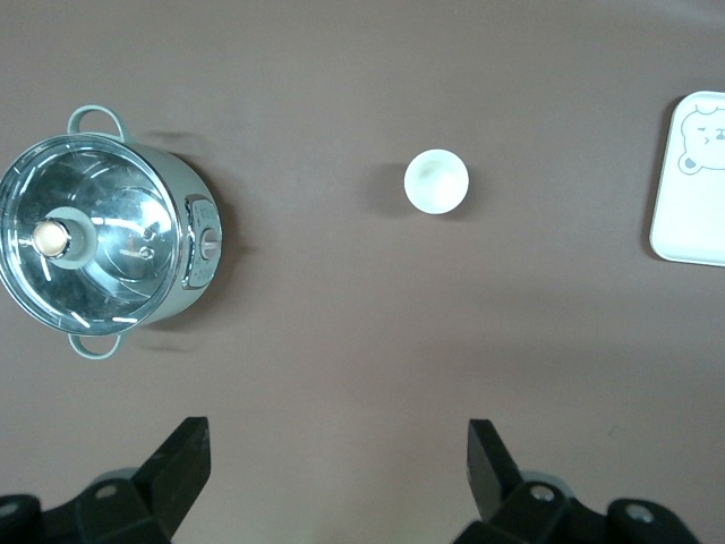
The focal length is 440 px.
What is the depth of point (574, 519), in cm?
10.0
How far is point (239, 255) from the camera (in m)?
0.645
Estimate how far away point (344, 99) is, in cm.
60.9
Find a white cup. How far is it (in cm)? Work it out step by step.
Pixel: (436, 176)
Endpoints: (404, 181), (468, 181)
Size in pixels = 468 - 404 = 64 px
Physical size: about 7.8 cm
Depth = focal length * physical size / size in pixels = 440 * 7.8 / 64 = 53.6 cm
